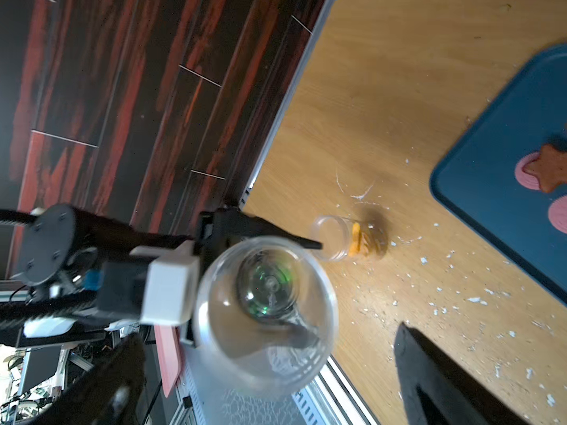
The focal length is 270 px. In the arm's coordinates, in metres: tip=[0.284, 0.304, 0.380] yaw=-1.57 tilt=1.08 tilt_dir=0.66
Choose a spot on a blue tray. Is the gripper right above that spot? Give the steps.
Blue tray: at (548, 257)
Going straight down, the gripper lands at: (330, 334)
Gap right in the image ≈ 0.059 m
Gap up in the image ≈ 0.050 m
Image right, in the arm's axes = (cos(yaw), sin(yaw)) = (cos(-1.57), sin(-1.57)) = (0.001, -1.000)
Image up, in the arm's axes = (-sin(yaw), cos(yaw)) = (1.000, 0.001)
Move = gap right × image right + gap up × image up = 0.059 × (0.001, -1.000) + 0.050 × (1.000, 0.001) = (0.050, -0.059) m
Goal = tip + move = (0.284, 0.304) + (0.050, -0.059) = (0.334, 0.245) m
Distance to move = √(0.050² + (-0.059)²) = 0.077 m
Lined up (within 0.02 m)? 0.077 ≥ 0.02, so no
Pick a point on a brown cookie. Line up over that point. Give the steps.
Brown cookie: at (554, 168)
Going straight down, the gripper lands at: (330, 334)
Gap right in the image ≈ 0.084 m
Gap up in the image ≈ 0.138 m
Image right, in the arm's axes = (cos(yaw), sin(yaw)) = (cos(-1.57), sin(-1.57)) = (0.001, -1.000)
Image up, in the arm's axes = (-sin(yaw), cos(yaw)) = (1.000, 0.001)
Move = gap right × image right + gap up × image up = 0.084 × (0.001, -1.000) + 0.138 × (1.000, 0.001) = (0.138, -0.084) m
Goal = tip + move = (0.284, 0.304) + (0.138, -0.084) = (0.422, 0.220) m
Distance to move = √(0.138² + (-0.084)²) = 0.162 m
Lined up to begin with (within 0.02 m)? 0.162 ≥ 0.02, so no
